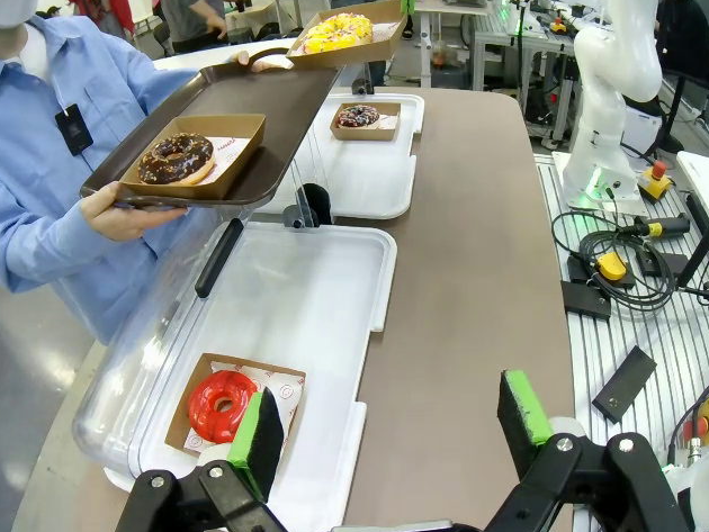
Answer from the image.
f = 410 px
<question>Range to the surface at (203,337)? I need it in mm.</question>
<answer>537mm</answer>
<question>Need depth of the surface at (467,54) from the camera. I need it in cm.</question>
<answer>246.1cm</answer>
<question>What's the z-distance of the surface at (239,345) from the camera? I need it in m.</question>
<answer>0.524m</answer>
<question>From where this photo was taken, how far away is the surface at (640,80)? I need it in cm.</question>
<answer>58.5cm</answer>
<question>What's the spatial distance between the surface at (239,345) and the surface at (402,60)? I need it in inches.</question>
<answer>128.5in</answer>
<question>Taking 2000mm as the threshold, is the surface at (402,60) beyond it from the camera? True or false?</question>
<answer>true</answer>
